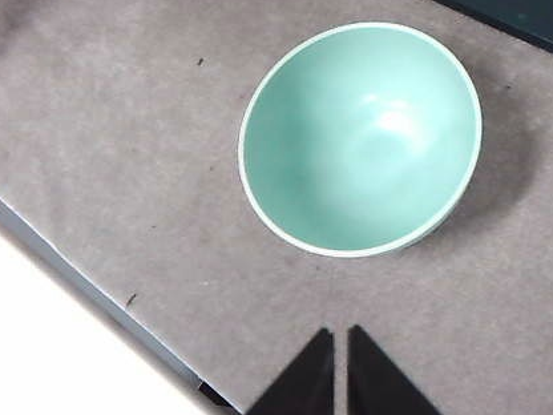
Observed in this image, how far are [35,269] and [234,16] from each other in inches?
8.25

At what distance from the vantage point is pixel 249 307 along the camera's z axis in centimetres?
34.0

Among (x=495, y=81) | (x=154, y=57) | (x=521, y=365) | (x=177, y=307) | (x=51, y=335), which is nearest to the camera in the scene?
(x=521, y=365)

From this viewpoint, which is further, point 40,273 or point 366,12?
point 40,273

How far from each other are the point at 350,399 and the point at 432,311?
20.5 cm

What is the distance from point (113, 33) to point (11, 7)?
10.6cm

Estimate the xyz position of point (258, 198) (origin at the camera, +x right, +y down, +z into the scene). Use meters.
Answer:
(-0.008, -0.004, 0.278)

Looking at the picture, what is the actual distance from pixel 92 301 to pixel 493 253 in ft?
0.794

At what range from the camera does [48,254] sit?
0.407 metres

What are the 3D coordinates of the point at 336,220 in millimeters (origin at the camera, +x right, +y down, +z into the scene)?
(31, 7, 307)

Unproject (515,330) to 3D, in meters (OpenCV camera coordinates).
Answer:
(0.116, 0.060, 0.282)

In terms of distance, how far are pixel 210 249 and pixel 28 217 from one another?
0.459ft

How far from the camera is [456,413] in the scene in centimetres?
28.3

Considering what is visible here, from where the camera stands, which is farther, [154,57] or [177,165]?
[154,57]

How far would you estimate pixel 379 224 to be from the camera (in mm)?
304

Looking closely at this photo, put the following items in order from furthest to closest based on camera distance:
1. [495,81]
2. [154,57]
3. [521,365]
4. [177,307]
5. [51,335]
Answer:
[154,57] > [51,335] > [177,307] > [495,81] > [521,365]

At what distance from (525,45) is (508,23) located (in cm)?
1.6

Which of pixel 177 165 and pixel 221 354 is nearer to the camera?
pixel 221 354

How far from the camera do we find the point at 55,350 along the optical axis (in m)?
0.382

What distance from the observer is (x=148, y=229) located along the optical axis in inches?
14.98

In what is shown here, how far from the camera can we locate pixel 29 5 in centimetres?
48.0

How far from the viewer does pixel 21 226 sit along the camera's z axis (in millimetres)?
422

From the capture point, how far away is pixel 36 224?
41.6 centimetres
